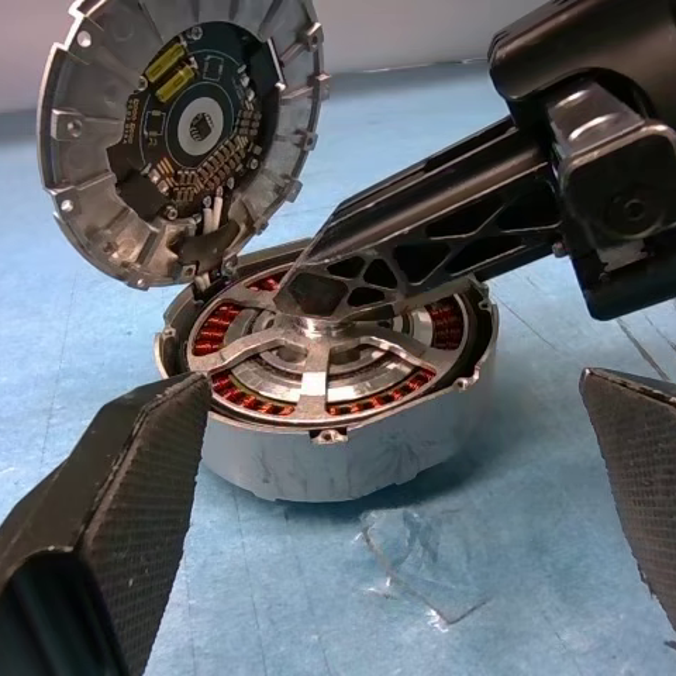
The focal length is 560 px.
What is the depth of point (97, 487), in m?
0.065
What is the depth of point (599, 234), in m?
0.100
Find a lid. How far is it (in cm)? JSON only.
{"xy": [176, 134], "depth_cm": 14.6}
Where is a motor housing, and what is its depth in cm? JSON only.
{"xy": [352, 438], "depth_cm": 13.6}
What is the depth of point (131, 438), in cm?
7.3
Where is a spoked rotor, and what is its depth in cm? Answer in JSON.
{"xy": [326, 345], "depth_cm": 15.5}
